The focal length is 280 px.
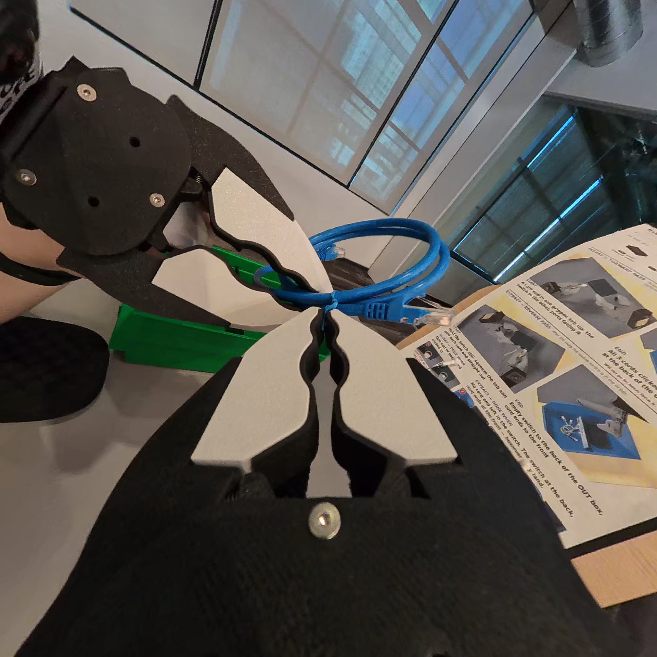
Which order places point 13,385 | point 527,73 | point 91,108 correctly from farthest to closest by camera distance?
point 527,73 > point 13,385 > point 91,108

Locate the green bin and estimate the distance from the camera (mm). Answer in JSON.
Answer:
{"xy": [170, 337], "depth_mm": 345}

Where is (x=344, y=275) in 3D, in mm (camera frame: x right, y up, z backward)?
(192, 630, -3263)

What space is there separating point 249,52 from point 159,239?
111.71 inches

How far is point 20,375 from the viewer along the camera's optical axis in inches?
10.90

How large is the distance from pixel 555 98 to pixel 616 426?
362.7 centimetres

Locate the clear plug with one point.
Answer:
[432, 312]

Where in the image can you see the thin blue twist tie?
[334,302]

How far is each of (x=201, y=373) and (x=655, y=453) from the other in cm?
53.0

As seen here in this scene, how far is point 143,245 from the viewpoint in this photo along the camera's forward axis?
12.9 centimetres

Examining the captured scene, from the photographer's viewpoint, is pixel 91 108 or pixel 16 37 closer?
pixel 16 37

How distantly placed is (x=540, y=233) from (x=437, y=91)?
3296 millimetres

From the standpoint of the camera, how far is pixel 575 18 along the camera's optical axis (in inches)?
93.26

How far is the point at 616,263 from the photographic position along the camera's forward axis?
1.210 ft

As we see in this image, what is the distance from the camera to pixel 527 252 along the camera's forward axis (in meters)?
4.925

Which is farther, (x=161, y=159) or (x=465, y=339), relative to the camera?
(x=465, y=339)

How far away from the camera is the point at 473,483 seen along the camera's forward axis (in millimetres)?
60

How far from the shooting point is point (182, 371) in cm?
40.0

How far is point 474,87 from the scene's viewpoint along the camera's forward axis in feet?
9.015

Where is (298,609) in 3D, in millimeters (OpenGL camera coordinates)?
(-4, -41, -40)
